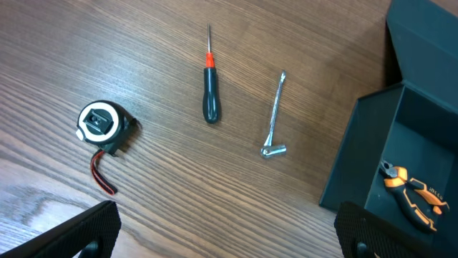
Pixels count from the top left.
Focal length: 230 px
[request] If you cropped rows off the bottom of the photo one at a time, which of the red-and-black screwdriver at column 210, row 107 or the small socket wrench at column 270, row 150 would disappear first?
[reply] The small socket wrench.
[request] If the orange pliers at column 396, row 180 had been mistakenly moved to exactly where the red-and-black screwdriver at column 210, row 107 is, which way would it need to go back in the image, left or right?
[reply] Right.
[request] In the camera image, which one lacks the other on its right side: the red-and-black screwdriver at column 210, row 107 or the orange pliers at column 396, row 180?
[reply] The orange pliers.
